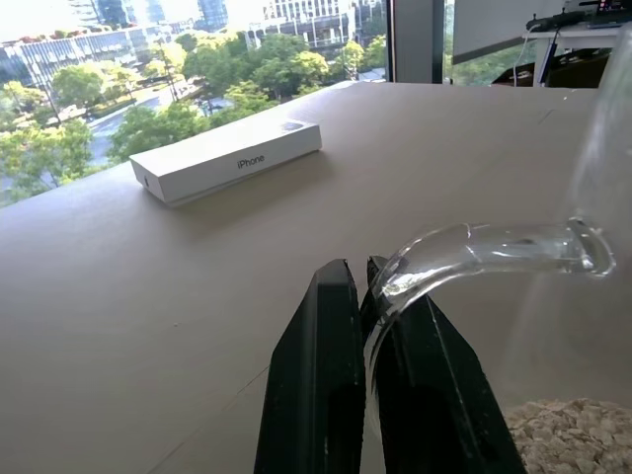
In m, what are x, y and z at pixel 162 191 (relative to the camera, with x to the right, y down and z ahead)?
(-0.134, -0.040, 0.328)

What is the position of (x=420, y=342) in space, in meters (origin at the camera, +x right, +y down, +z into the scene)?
(0.016, 0.018, 0.067)

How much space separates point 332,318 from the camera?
6.9 cm

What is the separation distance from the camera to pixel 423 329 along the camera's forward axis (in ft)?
0.23

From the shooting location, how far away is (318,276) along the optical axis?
0.270 ft

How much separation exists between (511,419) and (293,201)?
0.703ft

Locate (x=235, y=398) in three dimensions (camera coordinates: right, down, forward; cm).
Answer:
(-3.3, 6.0, 14.7)

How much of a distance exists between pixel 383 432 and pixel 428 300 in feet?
0.08

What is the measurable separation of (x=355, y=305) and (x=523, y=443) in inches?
3.03

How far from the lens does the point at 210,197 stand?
33.7 centimetres

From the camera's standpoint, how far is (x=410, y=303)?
0.241ft

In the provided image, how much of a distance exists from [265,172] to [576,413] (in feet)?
0.98

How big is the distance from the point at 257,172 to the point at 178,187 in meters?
0.07

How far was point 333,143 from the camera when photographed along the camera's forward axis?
40.2cm

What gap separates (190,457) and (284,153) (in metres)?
0.29

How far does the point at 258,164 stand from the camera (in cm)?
36.7

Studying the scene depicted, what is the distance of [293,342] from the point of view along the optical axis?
0.07 metres

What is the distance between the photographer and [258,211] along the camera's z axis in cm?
29.5
